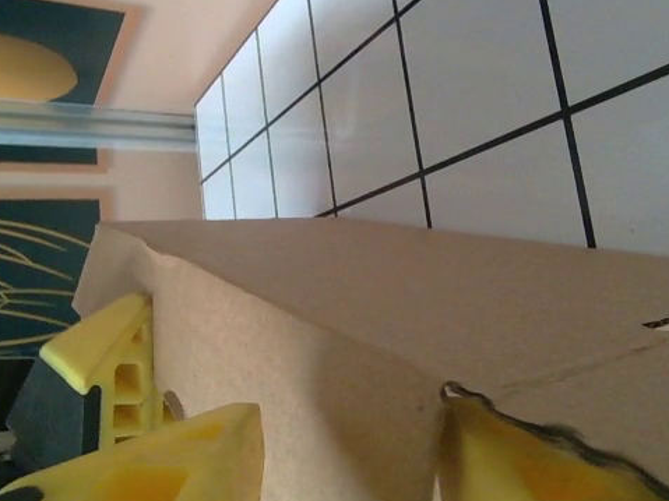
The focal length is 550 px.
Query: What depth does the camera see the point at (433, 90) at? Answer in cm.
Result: 30.9
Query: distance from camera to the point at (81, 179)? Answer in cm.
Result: 68.1
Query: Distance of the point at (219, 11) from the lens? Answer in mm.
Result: 495
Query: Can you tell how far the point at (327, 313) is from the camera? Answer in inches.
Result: 4.8
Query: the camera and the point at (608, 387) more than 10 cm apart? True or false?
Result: False
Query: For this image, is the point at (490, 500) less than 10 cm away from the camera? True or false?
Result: True
